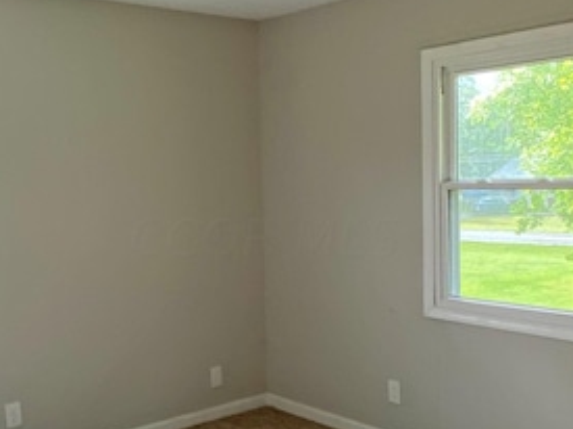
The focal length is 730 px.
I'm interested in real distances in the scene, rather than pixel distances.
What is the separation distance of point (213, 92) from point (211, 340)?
147 cm

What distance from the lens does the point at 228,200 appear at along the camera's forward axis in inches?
172

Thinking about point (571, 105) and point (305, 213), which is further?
point (305, 213)

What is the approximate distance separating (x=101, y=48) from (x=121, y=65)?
0.14 m

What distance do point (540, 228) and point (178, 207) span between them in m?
1.97

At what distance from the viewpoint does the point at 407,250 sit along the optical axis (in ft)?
12.2

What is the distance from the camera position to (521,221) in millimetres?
3298

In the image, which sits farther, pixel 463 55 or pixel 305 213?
pixel 305 213

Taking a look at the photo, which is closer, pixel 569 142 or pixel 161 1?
pixel 569 142

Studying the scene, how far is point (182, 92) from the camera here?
4148 millimetres

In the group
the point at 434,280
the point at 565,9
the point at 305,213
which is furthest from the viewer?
the point at 305,213

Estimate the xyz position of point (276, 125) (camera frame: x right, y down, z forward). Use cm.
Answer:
(-7, -53, 439)

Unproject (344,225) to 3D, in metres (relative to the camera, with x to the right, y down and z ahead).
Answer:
(0.32, 0.07, 4.04)

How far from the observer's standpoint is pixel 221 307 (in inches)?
173

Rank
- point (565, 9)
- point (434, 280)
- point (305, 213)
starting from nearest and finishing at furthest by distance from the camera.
point (565, 9)
point (434, 280)
point (305, 213)

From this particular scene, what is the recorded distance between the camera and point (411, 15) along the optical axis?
3625 mm

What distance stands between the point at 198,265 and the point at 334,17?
62.5 inches

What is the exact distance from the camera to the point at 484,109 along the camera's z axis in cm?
343

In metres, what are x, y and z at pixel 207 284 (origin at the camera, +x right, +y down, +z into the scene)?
(-0.47, 0.42, 4.31)

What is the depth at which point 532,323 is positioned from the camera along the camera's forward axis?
10.7 ft

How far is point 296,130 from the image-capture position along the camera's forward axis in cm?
426

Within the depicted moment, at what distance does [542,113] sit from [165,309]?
2.24m

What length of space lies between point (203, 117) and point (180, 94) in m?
0.19
